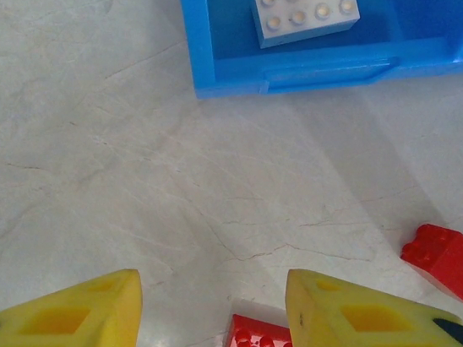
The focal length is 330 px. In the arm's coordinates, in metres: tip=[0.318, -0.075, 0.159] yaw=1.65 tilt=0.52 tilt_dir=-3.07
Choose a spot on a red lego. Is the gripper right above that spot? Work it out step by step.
Red lego: pixel (263, 343)
Spot straight below the gripper: (211, 226)
Offset right in the image ≈ 0.032 m
Offset up in the image ≈ -0.075 m
Image right, in the arm's axes = (cos(yaw), sin(yaw)) = (cos(1.65), sin(1.65)) = (-0.079, 0.997)
Image up, in the arm's axes = (-sin(yaw), cos(yaw)) = (-0.997, -0.079)
Move = offset right · image right + offset up · image up = 0.032 · (-0.079, 0.997) + (-0.075) · (-0.997, -0.079) = (0.072, 0.038) m
Goal = tip + move = (0.318, -0.075) + (0.072, 0.038) = (0.390, -0.037) m
Length of the move = √(0.072² + 0.038²) = 0.081 m
Lined up (within 0.02 m)? 0.081 ≥ 0.02, so no
